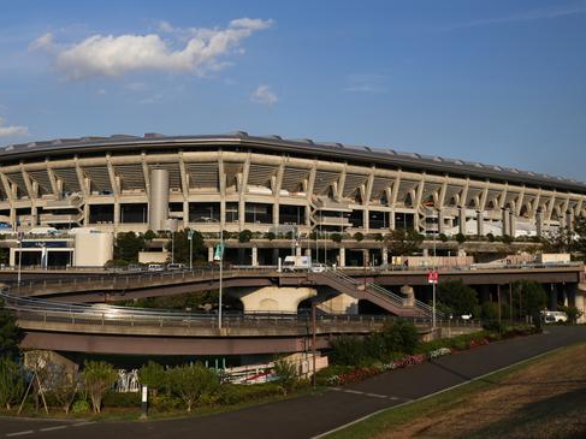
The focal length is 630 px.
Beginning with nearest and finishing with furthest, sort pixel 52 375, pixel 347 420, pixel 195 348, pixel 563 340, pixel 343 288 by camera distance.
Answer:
pixel 347 420 < pixel 52 375 < pixel 195 348 < pixel 563 340 < pixel 343 288

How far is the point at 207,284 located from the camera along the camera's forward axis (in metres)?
66.3

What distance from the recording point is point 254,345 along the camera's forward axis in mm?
38219

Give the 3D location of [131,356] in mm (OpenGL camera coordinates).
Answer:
(-11727, -9984, -45210)

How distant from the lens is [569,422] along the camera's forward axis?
47.8 feet

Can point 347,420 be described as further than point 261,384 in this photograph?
No

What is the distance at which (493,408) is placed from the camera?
70.7 feet

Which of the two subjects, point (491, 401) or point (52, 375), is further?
point (52, 375)

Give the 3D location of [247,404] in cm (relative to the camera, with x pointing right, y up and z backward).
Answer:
(-213, -859, -2903)

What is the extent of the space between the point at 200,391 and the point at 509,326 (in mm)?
33351

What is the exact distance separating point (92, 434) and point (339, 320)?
74.7 feet

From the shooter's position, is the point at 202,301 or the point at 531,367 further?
the point at 202,301

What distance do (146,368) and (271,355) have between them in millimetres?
12515

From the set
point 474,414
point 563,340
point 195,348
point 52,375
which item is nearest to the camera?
point 474,414

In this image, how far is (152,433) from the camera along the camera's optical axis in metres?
23.3

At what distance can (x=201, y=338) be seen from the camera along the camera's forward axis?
36270 millimetres

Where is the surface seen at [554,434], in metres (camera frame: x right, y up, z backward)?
(5.70, -4.72, -14.03)

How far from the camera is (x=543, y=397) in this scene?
870 inches

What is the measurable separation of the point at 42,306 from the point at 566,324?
167 feet

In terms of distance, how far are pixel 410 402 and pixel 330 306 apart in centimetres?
4912

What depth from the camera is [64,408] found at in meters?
27.4

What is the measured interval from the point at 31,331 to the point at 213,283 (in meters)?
33.5

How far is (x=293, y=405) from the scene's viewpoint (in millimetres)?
28316
